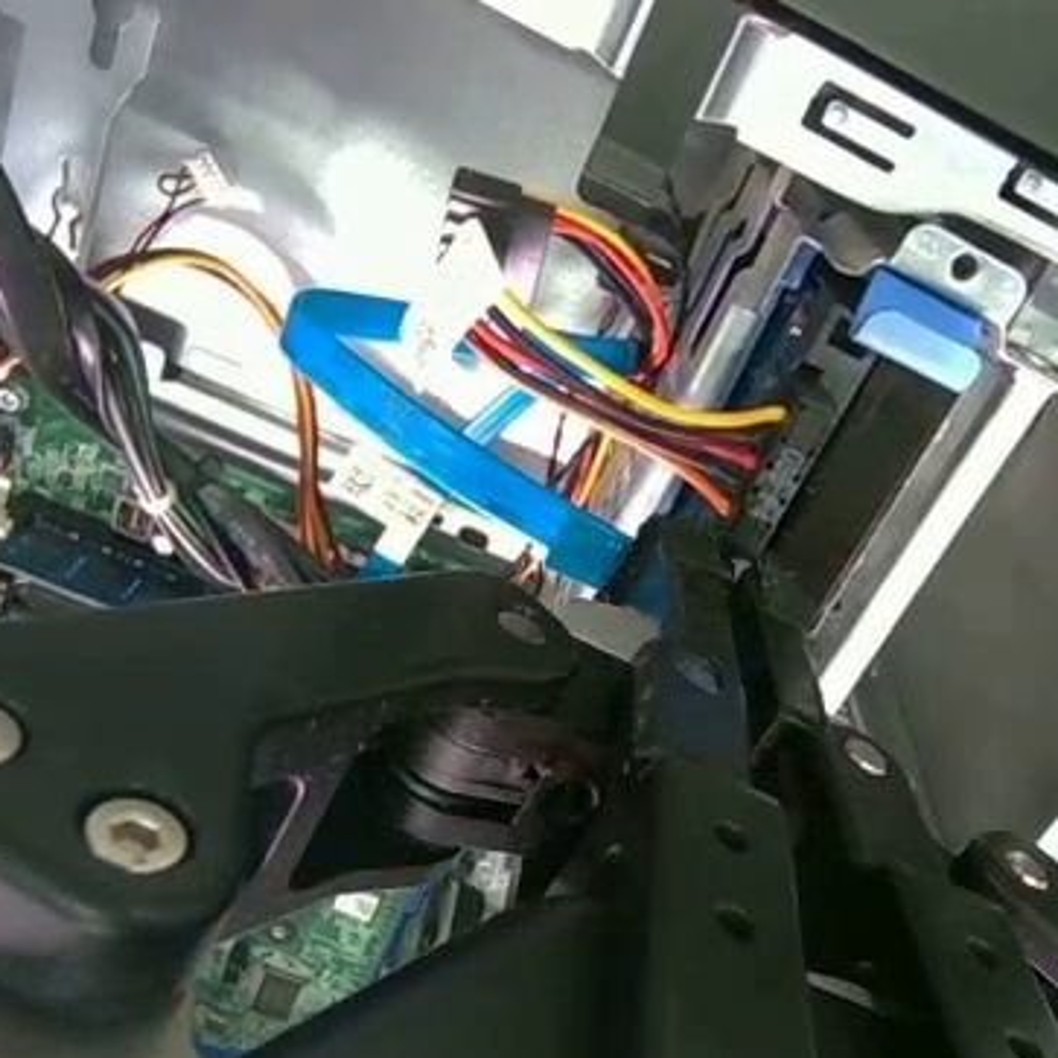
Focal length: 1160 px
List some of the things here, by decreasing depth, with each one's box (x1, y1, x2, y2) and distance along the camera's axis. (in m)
- green circuit board: [195, 889, 428, 1055]; 0.406 m
- green circuit board: [9, 391, 501, 571]; 0.310 m
- blue plastic latch: [851, 268, 982, 393]; 0.144 m

